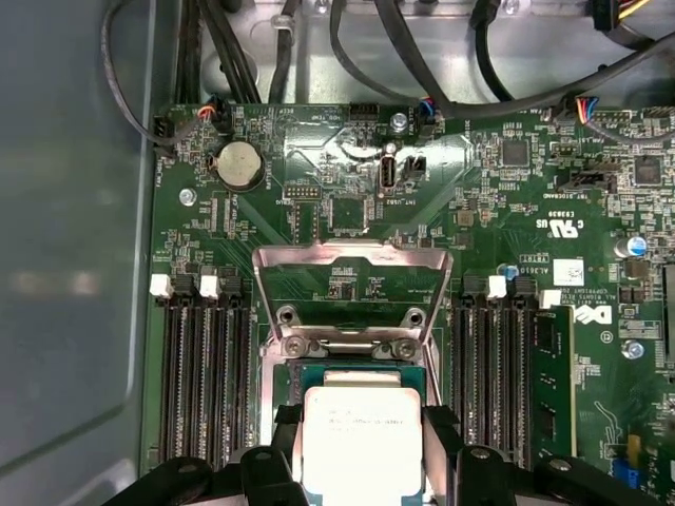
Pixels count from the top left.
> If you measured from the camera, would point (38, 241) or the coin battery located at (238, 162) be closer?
Point (38, 241).
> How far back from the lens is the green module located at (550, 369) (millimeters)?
159mm.
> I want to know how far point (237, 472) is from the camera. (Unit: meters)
0.104m.
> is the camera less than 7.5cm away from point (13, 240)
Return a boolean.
False
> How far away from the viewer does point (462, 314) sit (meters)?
0.178m.
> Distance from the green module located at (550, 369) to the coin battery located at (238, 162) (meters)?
0.153m.
